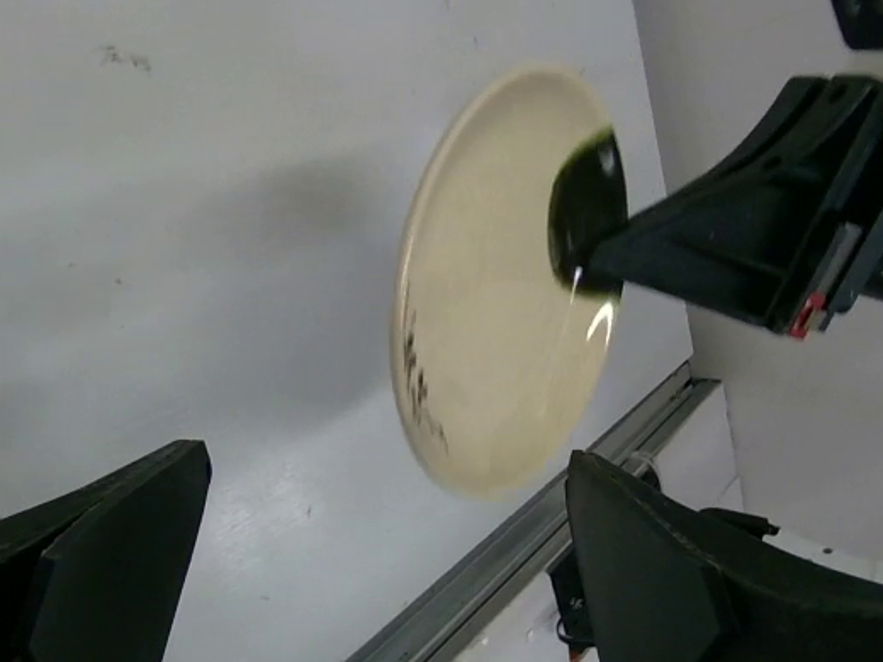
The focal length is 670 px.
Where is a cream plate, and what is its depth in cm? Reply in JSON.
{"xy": [498, 350], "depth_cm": 26.0}
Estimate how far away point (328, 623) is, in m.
0.439
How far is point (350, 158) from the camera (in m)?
0.440
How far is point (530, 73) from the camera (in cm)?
21.5
